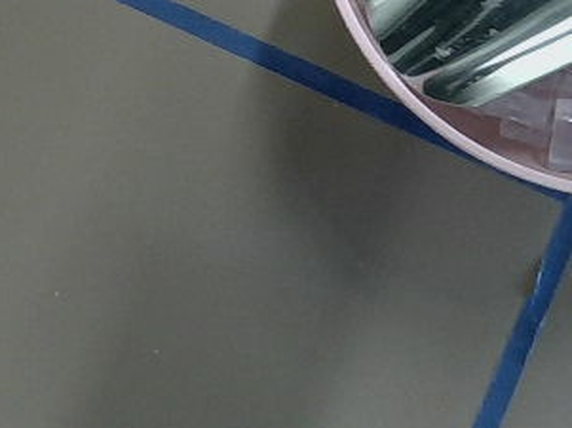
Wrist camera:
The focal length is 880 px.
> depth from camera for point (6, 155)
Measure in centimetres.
Depth: 37.2 centimetres.
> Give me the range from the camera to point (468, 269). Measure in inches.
14.1 inches from the camera.
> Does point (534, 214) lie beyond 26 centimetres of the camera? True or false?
True.
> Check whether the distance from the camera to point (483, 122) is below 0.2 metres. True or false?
False.
